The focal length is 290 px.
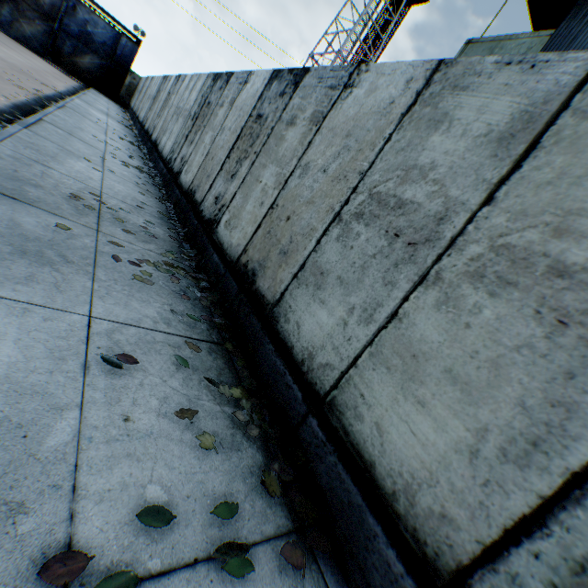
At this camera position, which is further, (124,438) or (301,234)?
(301,234)

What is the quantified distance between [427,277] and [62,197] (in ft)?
15.6

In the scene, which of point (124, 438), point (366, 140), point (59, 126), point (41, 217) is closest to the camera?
point (124, 438)

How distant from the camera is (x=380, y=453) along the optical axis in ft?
6.39

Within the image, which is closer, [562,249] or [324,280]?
[562,249]

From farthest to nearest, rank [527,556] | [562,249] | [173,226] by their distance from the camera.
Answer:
[173,226]
[562,249]
[527,556]

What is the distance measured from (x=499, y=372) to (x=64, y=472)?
2320 mm

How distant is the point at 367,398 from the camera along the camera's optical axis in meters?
2.13

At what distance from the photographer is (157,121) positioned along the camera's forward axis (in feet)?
42.8

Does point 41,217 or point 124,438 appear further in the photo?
point 41,217

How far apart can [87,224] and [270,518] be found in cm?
394

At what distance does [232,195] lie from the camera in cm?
489

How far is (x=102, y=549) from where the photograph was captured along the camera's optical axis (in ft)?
4.26

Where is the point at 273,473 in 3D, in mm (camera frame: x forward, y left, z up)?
(2158, 152, -1319)

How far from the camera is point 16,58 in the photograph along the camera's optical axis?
15.0 metres

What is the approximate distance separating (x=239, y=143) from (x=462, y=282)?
15.9 ft

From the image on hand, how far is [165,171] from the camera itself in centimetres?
876

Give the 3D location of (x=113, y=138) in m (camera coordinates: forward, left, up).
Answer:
(10.62, 6.52, 5.63)

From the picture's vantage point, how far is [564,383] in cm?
143

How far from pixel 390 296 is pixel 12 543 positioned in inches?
92.6

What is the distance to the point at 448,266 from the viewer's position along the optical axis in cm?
200

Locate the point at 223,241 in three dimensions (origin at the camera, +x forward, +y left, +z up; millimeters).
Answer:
(4609, 1102, 828)

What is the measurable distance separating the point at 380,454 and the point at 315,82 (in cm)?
453
